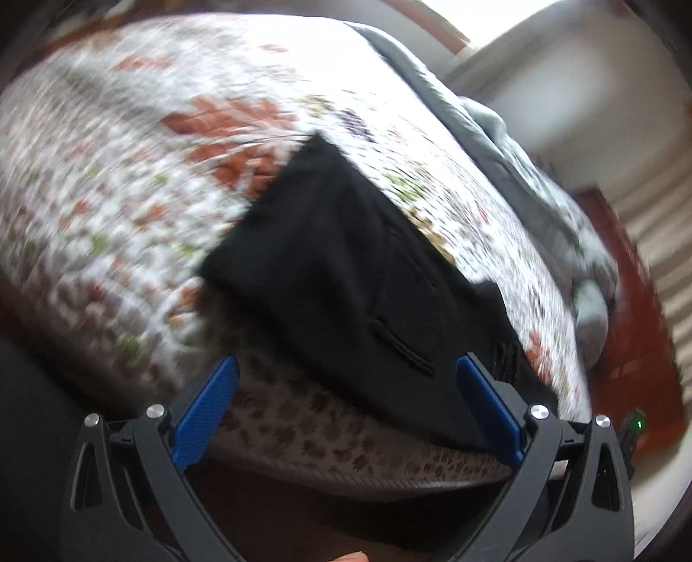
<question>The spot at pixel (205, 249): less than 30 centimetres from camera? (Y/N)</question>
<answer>Y</answer>
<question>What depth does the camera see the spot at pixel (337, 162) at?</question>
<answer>That's 18.4 centimetres.</answer>
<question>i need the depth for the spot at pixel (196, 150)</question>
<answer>Close to 17.0 centimetres.</answer>
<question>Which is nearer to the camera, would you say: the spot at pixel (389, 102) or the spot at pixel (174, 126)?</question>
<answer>Going with the spot at pixel (174, 126).</answer>
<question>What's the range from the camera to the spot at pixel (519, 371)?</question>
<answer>It's roughly 33.0 centimetres from the lens.</answer>
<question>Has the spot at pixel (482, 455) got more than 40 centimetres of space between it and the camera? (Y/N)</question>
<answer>N</answer>
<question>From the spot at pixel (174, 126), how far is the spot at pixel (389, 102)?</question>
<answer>~63.7 centimetres</answer>
